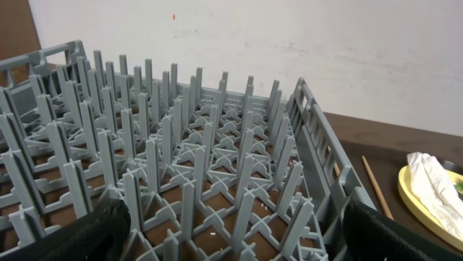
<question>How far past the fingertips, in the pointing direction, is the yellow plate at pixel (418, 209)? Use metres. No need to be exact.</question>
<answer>Projected onto the approach axis, the distance from the fingertips to the yellow plate at pixel (418, 209) comes to 0.17 m.</answer>
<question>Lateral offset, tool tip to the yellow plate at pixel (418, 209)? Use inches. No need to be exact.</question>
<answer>To be in line with the yellow plate at pixel (418, 209), the fingertips should slide 10 in right.</answer>
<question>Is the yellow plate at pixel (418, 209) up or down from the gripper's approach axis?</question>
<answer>For pointing at the yellow plate at pixel (418, 209), the required vertical shift in the tool frame is down.</answer>
